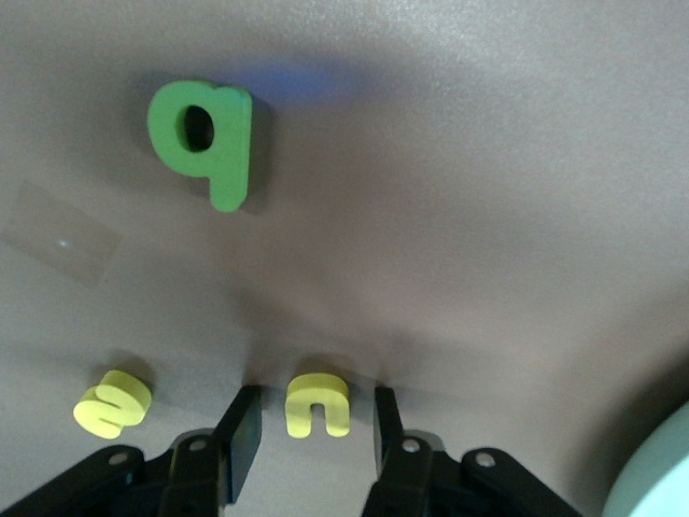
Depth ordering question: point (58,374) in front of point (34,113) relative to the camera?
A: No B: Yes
A
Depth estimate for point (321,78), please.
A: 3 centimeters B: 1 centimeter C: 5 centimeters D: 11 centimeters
D
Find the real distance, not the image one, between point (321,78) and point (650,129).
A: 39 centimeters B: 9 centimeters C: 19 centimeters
B
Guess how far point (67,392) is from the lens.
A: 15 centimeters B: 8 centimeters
A
